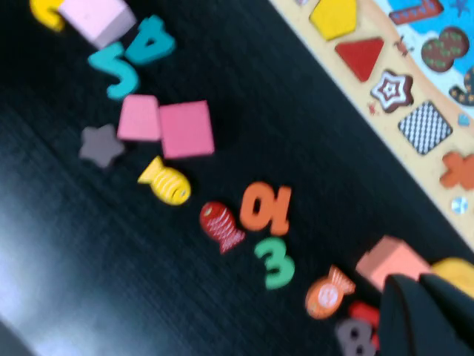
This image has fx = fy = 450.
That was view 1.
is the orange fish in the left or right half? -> right
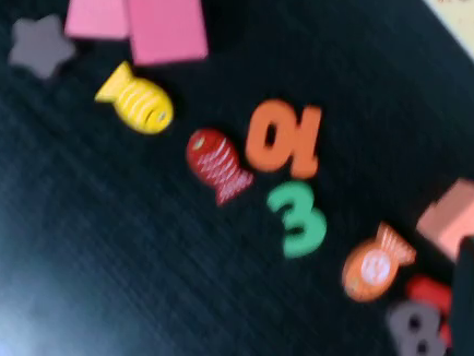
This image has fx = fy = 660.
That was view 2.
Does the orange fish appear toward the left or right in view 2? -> right
